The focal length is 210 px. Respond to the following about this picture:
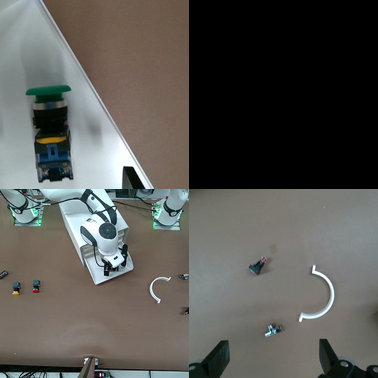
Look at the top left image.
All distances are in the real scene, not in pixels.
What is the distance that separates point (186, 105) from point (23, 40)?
0.221 metres

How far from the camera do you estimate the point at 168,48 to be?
0.921 ft

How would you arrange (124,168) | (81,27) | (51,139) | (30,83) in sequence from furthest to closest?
1. (81,27)
2. (30,83)
3. (51,139)
4. (124,168)

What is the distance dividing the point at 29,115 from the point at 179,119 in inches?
7.76

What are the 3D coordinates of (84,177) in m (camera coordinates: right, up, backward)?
(-0.010, -0.082, -0.208)

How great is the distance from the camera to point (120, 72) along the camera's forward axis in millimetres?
278

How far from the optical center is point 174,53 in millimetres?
282

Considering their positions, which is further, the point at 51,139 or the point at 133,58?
the point at 133,58

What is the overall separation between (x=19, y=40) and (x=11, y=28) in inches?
0.52

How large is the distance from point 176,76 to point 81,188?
0.599ft

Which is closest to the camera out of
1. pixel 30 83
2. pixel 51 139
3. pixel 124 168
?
pixel 124 168

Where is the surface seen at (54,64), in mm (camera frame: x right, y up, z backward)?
(-38, 28, -195)

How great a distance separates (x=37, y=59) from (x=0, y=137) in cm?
8.5

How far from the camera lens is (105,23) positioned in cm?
27.2

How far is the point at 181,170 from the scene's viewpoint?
0.294 m

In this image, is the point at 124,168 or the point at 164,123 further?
the point at 164,123

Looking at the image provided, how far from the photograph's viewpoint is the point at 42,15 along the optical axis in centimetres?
19.0

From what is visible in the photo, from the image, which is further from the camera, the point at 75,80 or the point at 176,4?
the point at 176,4

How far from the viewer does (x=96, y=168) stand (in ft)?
0.681

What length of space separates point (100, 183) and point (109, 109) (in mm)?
100

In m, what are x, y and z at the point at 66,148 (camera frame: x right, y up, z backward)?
(-0.023, -0.044, -0.171)

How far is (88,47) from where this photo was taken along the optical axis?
0.273 m

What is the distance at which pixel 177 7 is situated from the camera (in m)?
0.278
